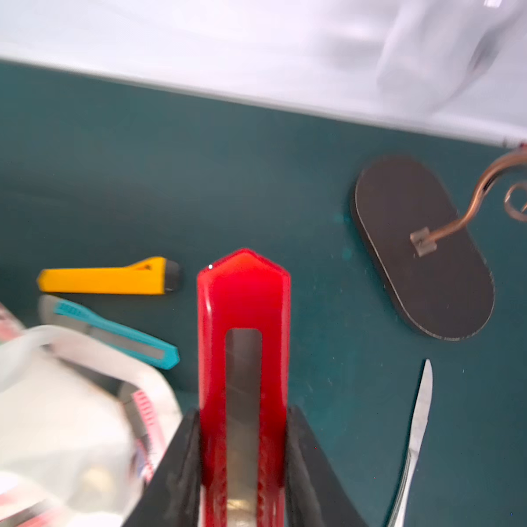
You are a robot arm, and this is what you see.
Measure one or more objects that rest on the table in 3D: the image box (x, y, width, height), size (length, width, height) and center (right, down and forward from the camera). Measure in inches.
yellow box cutter: [37, 257, 143, 38], [5.9, 1.3, 1.3], [-6.7, 0.6, 12.2] in

